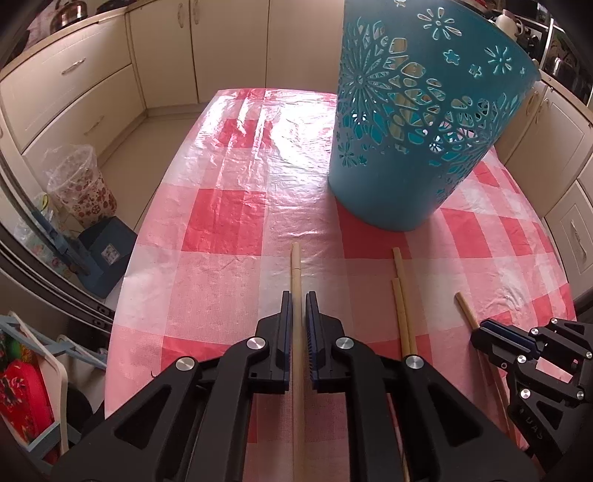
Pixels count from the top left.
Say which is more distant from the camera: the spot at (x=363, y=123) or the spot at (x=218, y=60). the spot at (x=218, y=60)
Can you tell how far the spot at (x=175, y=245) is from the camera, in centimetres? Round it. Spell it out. fourteen centimetres
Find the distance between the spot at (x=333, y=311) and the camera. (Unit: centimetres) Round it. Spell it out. thirteen centimetres
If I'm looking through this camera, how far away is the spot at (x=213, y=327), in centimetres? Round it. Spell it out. twelve centimetres
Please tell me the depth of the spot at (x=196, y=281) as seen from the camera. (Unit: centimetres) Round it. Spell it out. thirteen centimetres
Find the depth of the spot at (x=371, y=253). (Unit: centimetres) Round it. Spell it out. fifteen centimetres
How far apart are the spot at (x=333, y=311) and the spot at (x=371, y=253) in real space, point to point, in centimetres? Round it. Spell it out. five centimetres
